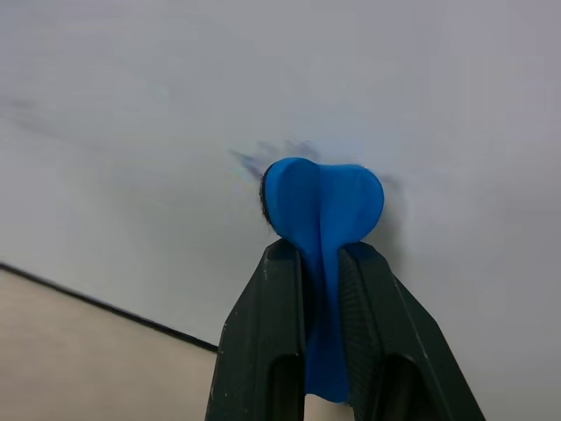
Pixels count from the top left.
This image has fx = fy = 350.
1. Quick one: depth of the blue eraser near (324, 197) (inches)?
4 in
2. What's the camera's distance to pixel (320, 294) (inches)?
4 in
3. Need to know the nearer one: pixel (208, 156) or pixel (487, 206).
pixel (487, 206)
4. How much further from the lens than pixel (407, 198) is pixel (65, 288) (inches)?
3 in
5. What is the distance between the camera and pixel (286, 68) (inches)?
4 in
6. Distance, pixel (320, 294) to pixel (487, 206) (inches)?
2 in
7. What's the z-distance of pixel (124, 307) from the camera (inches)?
6 in
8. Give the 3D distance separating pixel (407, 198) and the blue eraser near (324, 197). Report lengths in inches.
1 in
